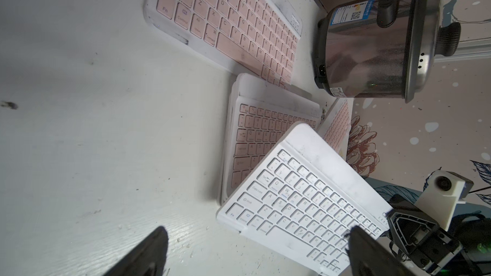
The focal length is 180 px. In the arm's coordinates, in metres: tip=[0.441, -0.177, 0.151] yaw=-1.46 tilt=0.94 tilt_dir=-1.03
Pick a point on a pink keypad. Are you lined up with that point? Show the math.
Pink keypad: pixel (266, 129)
Spot straight below the gripper: (151, 175)
Gap right in the image ~ 0.147 m
Gap up in the image ~ 0.031 m
Image right, in the arm's axes = (cos(yaw), sin(yaw)) = (cos(-1.46), sin(-1.46)) = (0.111, -0.994)
Image up, in the arm's axes = (-sin(yaw), cos(yaw)) = (0.994, 0.111)
Move = gap right * image right + gap up * image up = 0.147 * (0.111, -0.994) + 0.031 * (0.994, 0.111) = (0.047, -0.143) m
New position = tip + move = (0.441, -0.177) + (0.047, -0.143) = (0.488, -0.320) m
Distance to move = sqrt(0.047**2 + (-0.143)**2) = 0.151 m
Lined up (within 0.02 m)? 0.151 >= 0.02, so no
